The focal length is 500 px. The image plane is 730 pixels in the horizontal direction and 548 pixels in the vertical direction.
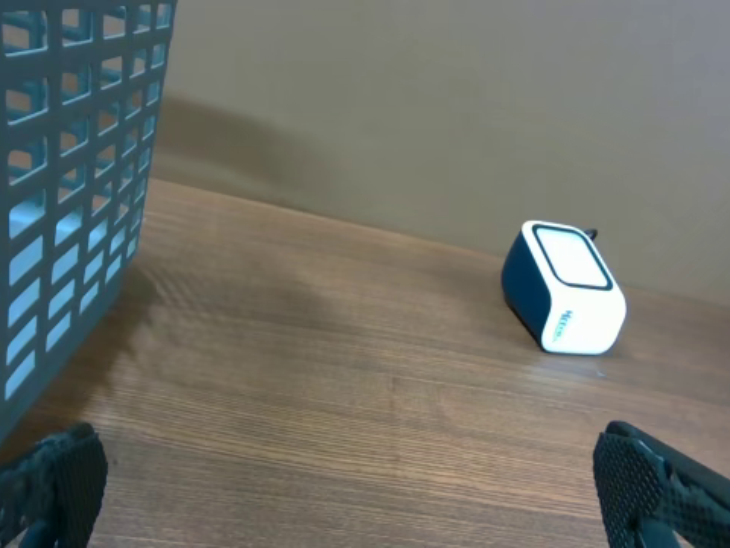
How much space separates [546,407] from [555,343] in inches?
3.41

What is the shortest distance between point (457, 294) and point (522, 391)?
0.147 metres

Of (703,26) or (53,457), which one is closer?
(53,457)

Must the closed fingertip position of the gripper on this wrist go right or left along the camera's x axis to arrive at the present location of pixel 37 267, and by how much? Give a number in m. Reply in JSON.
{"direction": "left", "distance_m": 0.147}

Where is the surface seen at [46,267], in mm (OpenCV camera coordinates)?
(-151, -3, 229)

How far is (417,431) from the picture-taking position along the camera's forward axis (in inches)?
13.69

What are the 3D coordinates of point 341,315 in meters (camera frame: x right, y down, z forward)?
(-0.022, 0.038, 0.448)

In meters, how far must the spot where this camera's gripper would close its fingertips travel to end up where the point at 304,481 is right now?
0.215

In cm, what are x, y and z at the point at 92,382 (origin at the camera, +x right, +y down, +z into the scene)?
(-17.5, 7.0, 31.0)

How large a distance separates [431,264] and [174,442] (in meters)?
0.371

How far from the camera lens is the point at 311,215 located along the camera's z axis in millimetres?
618

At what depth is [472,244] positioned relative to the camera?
2.145 feet

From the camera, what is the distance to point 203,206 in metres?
0.567

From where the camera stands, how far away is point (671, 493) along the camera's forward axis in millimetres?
75

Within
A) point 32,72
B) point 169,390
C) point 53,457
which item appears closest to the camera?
point 53,457

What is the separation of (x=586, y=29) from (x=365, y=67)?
0.236 meters

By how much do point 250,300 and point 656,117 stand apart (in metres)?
0.501

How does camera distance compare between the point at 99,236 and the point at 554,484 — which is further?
the point at 554,484

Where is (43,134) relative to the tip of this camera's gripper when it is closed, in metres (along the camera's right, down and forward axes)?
(-0.124, -0.089, 0.095)

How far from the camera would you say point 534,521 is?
30.7cm

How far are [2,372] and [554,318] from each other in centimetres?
42.0

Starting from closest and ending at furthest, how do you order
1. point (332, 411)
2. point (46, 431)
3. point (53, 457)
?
1. point (53, 457)
2. point (46, 431)
3. point (332, 411)

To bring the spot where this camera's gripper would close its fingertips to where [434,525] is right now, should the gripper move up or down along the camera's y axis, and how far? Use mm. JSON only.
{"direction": "down", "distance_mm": 113}

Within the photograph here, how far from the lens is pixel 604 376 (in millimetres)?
471

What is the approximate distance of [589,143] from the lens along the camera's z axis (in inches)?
23.10

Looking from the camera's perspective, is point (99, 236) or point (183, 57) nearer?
point (99, 236)

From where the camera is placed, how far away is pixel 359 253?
22.17 inches
